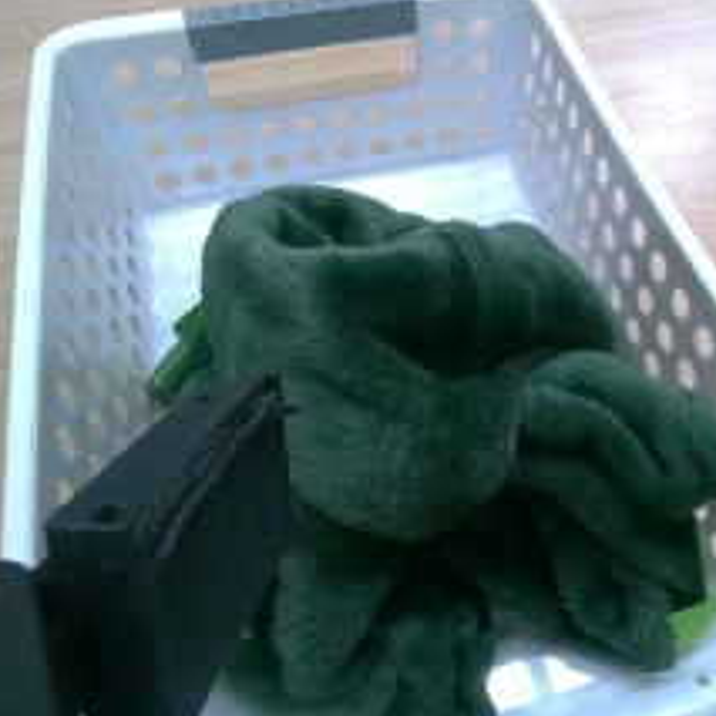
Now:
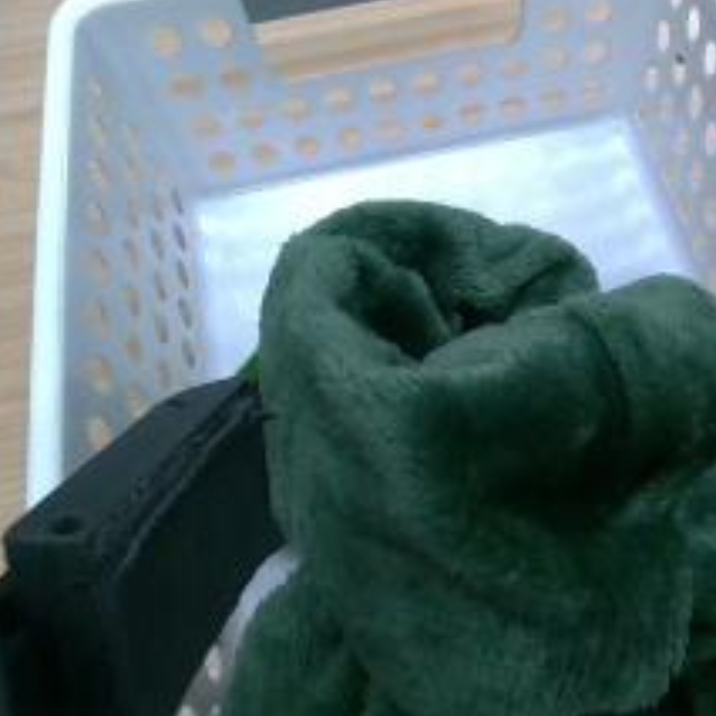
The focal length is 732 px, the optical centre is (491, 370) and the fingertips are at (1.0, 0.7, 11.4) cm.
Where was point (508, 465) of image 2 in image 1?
[383, 314]
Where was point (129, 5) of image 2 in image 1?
[99, 43]
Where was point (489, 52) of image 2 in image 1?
[393, 95]
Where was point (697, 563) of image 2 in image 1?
[529, 398]
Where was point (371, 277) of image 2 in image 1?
[291, 228]
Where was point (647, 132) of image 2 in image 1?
[524, 163]
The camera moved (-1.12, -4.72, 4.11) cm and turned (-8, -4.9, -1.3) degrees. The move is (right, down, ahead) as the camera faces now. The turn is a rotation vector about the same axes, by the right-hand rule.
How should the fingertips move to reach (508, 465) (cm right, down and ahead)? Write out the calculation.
Match in image 1: (383, 314)
Lens distortion: small
Without the rotation = (383, 314) rotated by (8, 4.9, 1.3) degrees = (447, 209)
Disparity in y = 209 - 465 = -256 px
Pixels from centre = 209 - 370 = -161 px
Depth = (focal length * move down - pixels from centre * move ahead) / disparity = (732 * (-4.72) - (-161) * 4.11) / (-256) = (-3455.04 - (-661.71)) / (-256) = -2793.33 / (-256) = 10.9 cm
Right of the camera = (x - centre x) * depth / focal length = (508 - 491) * 10.9 / 732 = 0.3 cm
Down from the camera = (y - centre y) * depth / focal length = (465 - 370) * 10.9 / 732 = 1.4 cm
From the fingertips = (right, down, depth) - fingertips = (0.3, 1.4, 10.9) - (1.0, 0.7, 11.4) = (-0.7, 0.7, -0.5) cm
Between the fingers? yes
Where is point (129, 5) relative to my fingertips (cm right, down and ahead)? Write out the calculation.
Match in image 1: (99, 43)
Lens distortion: small
Without the rotation = (99, 43) rotated by (8, 4.9, 1.3) degrees = (159, -80)
Disparity in y = -80 - 5 = -85 px
Pixels from centre = -80 - 370 = -450 px
Depth = (focal length * move down - pixels from centre * move ahead) / disparity = (732 * (-4.72) - (-450) * 4.11) / (-85) = (-3455.04 - (-1849.5)) / (-85) = -1605.54 / (-85) = 18.9 cm
Right of the camera: about -9.5 cm
Down from the camera: about -9.5 cm
From the fingertips = (right, down, depth) - fingertips = (-9.5, -9.5, 18.9) - (1.0, 0.7, 11.4) = (-10.5, -10.2, 7.5) cm
Between the fingers? no
